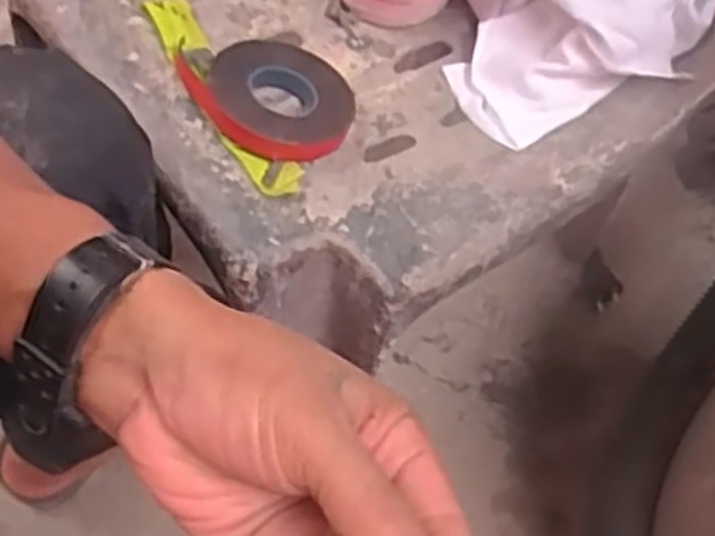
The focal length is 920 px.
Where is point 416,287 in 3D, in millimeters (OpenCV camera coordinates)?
(30, 11, 477)

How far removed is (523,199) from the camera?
50.5cm

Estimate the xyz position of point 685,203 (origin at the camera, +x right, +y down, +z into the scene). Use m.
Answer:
(0.347, -0.066, 0.998)

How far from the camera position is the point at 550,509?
32.45 inches

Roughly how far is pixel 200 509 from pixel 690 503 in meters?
0.472

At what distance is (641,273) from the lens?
3.112ft

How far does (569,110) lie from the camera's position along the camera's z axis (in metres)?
0.551

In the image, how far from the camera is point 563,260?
0.948 meters

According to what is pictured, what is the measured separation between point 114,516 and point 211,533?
550 millimetres

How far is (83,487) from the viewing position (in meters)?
0.795

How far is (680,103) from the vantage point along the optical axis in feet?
1.760

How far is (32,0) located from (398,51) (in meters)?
0.220

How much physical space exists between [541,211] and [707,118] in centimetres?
54.3

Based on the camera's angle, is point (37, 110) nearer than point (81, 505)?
Yes

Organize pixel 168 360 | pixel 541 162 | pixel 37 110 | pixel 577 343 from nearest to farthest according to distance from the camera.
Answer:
1. pixel 168 360
2. pixel 37 110
3. pixel 541 162
4. pixel 577 343

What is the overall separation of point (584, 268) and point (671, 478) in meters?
0.307

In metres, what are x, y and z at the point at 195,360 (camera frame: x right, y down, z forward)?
(-0.050, 0.029, 0.278)

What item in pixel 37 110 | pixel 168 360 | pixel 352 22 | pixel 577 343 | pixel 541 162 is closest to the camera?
pixel 168 360

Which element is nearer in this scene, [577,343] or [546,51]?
[546,51]

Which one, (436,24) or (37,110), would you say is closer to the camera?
(37,110)

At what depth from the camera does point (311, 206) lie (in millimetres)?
490

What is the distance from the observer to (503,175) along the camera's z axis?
519 mm
